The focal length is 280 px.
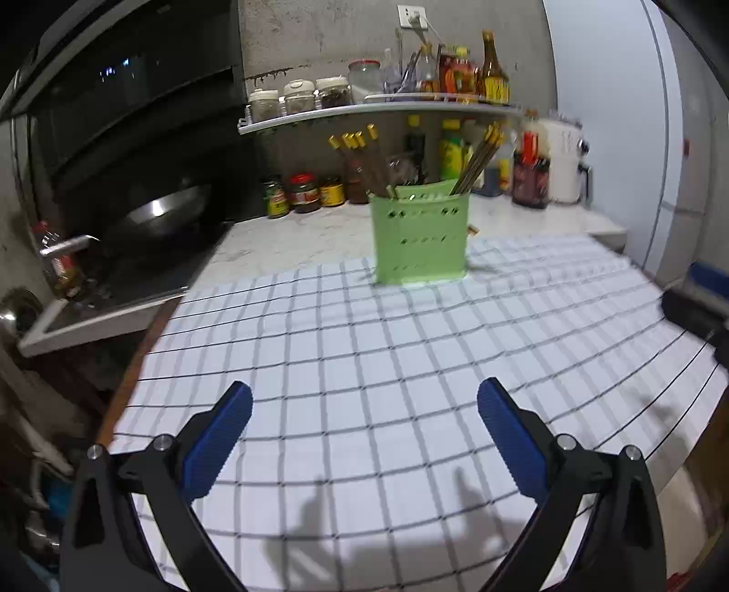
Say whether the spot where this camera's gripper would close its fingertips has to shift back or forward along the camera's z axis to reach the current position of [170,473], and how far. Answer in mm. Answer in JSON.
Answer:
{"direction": "back", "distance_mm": 79}

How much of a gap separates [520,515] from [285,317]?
348 mm

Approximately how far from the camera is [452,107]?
58.2 centimetres

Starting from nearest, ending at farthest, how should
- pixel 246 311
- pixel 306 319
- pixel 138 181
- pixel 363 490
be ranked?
pixel 363 490
pixel 306 319
pixel 246 311
pixel 138 181

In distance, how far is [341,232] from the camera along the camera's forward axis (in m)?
0.614

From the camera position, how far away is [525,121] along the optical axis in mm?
553

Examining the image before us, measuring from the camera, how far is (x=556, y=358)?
0.261 metres

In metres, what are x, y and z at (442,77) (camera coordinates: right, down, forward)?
(0.226, -0.662, 0.585)

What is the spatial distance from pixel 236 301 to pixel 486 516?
1.430ft

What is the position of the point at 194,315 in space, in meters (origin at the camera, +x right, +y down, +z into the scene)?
(-0.281, 0.014, 0.407)

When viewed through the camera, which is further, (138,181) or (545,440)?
(138,181)

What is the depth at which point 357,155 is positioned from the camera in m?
0.274

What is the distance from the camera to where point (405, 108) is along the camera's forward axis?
0.577 meters

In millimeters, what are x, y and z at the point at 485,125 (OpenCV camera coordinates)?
(376, -566, 679)

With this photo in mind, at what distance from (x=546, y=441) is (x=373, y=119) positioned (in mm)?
854

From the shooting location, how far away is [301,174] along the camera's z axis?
0.725 m

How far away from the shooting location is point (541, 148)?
56.1 cm

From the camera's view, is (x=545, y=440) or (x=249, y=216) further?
(x=249, y=216)

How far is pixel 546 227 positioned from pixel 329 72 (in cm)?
72.1

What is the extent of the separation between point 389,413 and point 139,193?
0.975 m

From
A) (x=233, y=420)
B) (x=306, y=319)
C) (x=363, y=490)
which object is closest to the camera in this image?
(x=233, y=420)

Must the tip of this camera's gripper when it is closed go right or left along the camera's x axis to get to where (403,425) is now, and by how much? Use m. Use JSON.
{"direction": "right", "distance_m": 0.035}

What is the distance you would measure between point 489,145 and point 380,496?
0.363 metres

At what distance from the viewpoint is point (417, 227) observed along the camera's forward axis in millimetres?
359

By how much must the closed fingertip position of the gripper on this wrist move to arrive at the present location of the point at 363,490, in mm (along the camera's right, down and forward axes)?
(0, 109, 56)

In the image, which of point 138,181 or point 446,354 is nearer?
point 446,354

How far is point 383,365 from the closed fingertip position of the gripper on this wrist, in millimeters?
166
